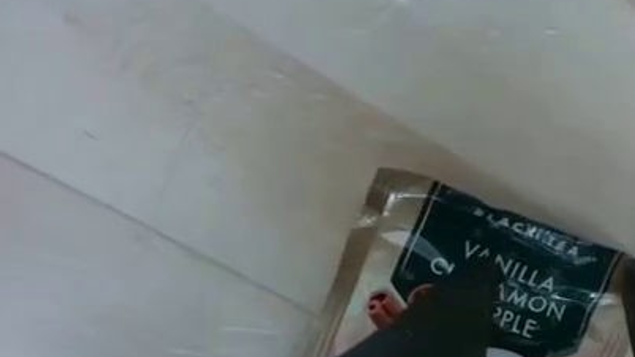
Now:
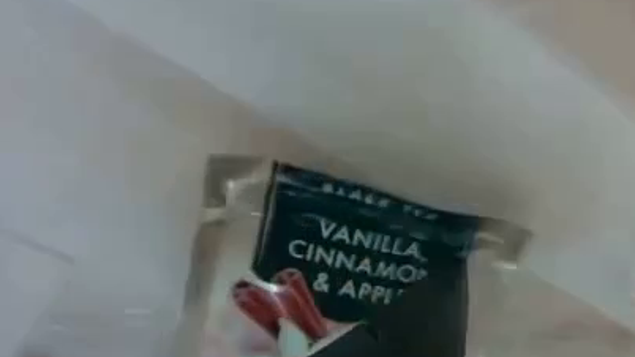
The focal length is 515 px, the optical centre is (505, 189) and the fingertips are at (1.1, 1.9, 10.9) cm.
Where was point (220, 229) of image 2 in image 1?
[371, 237]
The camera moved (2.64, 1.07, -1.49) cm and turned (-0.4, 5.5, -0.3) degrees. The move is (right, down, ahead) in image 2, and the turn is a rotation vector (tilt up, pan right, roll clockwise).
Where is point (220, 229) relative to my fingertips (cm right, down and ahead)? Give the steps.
Same point in image 1: (371, 237)
Lens distortion: small
With the camera's turn undone = (371, 237) rotated by (0.4, -5.5, 0.3) degrees = (317, 234)
Disparity in x = 317 - 220 = 97 px
Pixels from centre = 317 - 505 = -188 px
Depth = (focal length * move right - pixels from centre * move ahead) / disparity = (515 * 2.64 - (-188) * (-1.49)) / 97 = (1359.6 - 280.12) / 97 = 1079.48 / 97 = 11.1 cm
Right of the camera = (x - centre x) * depth / focal length = (220 - 505) * 11.1 / 515 = -6.1 cm
Down from the camera = (y - centre y) * depth / focal length = (229 - 189) * 11.1 / 515 = 0.9 cm
From the fingertips = (right, down, depth) - fingertips = (-6.1, 0.9, 11.1) - (1.1, 1.9, 10.9) = (-7.2, -1.0, 0.2) cm
Between the fingers? no
